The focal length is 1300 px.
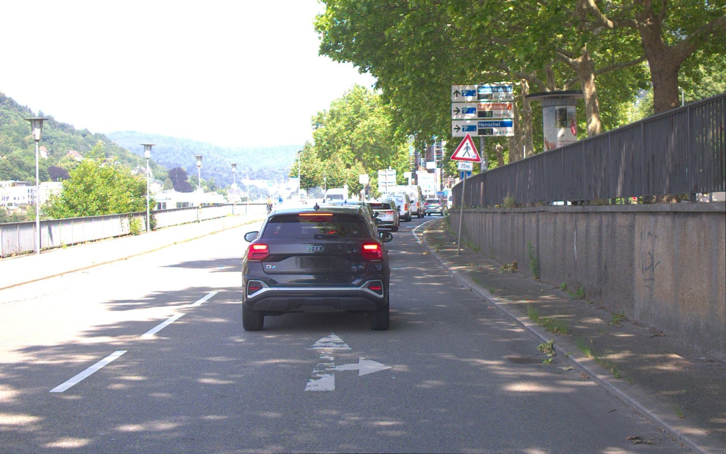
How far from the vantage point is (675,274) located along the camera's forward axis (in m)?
13.8

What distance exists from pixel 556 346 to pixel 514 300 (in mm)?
5672

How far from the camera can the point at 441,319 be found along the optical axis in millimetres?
16994

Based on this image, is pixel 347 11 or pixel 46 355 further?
pixel 347 11

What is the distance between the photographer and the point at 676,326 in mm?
13792

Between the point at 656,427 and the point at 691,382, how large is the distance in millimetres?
1753

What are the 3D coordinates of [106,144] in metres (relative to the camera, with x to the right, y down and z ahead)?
(-11.48, -3.49, 58.58)

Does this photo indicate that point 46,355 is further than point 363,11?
No

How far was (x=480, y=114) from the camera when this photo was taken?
145 ft

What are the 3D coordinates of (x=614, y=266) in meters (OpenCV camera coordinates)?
(3.38, 0.58, 17.24)

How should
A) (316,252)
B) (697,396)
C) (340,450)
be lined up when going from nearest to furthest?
(340,450) < (697,396) < (316,252)

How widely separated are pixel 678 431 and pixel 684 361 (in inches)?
134

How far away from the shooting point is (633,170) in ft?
55.2

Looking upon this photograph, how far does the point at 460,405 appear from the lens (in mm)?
9762

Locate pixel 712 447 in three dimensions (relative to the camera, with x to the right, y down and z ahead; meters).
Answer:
(2.12, 1.35, 7.81)

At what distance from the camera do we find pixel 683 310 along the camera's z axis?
531 inches

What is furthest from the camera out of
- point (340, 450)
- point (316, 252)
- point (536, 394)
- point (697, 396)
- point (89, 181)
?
point (89, 181)

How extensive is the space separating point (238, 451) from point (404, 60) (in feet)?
111

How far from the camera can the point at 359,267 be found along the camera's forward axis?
588 inches

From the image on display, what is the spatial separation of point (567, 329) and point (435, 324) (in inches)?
92.3

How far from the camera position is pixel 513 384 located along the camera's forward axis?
1103 centimetres

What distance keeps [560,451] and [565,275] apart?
1388 centimetres

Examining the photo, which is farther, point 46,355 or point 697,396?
point 46,355
